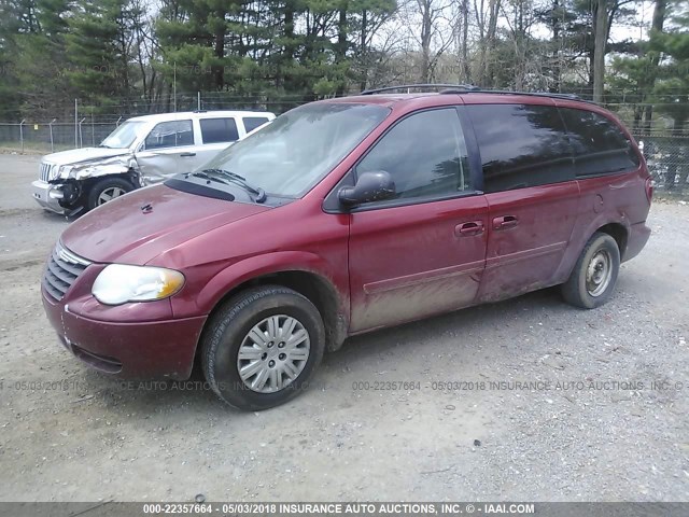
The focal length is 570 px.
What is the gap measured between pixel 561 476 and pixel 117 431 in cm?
237

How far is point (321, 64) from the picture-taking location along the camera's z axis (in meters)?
24.4

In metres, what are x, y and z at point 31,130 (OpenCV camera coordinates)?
(-15.66, -6.39, 28.61)

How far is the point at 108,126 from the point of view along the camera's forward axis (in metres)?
24.3

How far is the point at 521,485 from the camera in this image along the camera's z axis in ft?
9.27

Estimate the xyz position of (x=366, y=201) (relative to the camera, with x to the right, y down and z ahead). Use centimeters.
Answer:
(14, -35, 355)

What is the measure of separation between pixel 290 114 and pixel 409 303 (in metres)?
1.84

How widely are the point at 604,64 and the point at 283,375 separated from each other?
20109mm

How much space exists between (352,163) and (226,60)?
24.0 m

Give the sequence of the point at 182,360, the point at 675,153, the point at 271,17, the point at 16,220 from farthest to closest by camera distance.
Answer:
the point at 271,17 → the point at 675,153 → the point at 16,220 → the point at 182,360

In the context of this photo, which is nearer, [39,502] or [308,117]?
[39,502]

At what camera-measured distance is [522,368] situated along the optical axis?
4.02 meters

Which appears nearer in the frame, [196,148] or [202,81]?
[196,148]

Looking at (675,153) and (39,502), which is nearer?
(39,502)

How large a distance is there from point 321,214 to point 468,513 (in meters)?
1.78

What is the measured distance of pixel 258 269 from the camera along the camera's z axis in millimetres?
3176

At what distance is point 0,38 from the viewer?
38875mm

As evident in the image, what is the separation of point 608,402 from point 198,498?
255 centimetres

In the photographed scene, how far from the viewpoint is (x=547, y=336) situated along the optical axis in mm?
4582

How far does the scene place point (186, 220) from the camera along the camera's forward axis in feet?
10.8

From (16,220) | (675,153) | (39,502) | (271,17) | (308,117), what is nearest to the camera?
(39,502)

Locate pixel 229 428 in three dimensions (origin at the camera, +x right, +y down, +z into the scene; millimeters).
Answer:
(-646, 956, 3221)

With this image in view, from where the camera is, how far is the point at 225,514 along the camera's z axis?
8.50 feet
